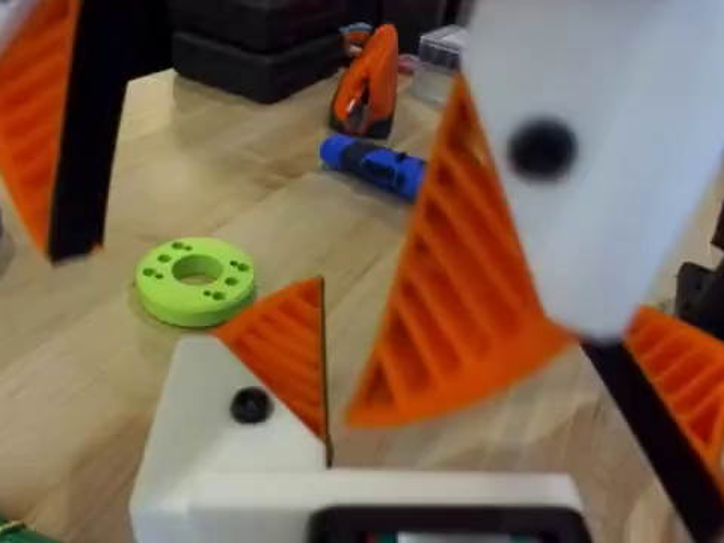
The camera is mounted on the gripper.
Which object has the greater depth, the surface at 353,299 or the surface at 605,481?
the surface at 353,299

Which object has the greater depth, the surface at 401,192 or the surface at 52,240?
the surface at 401,192

Which object has the greater depth, the surface at 587,184 or the surface at 44,421?
the surface at 44,421

What distance separates the surface at 608,433 from the camera in m?
about 0.379 m

Estimate, in the real 3D scene, the distance from the surface at 52,240 to the surface at 608,433. Use m.
about 0.356 m

